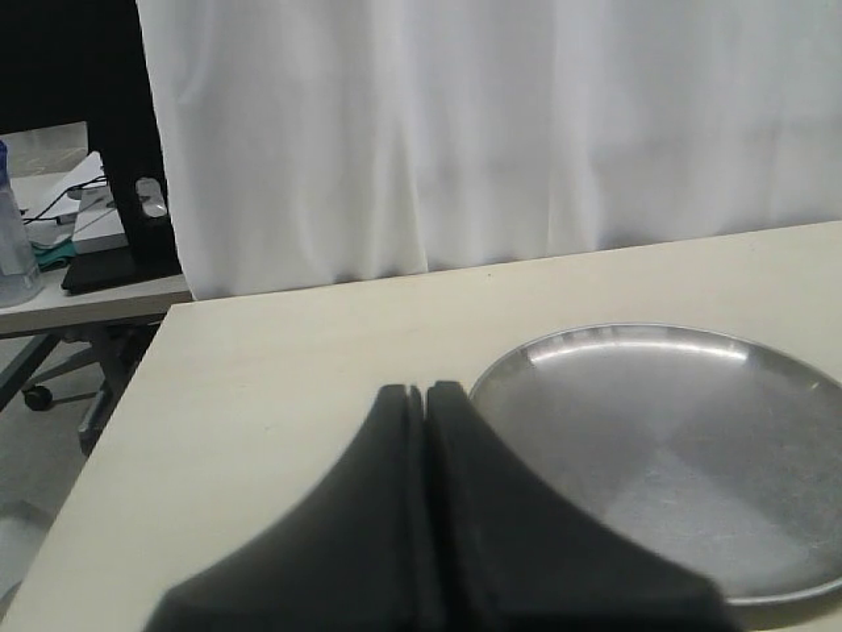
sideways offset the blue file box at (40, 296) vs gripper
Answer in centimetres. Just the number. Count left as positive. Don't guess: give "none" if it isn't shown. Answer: none
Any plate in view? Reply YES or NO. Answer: YES
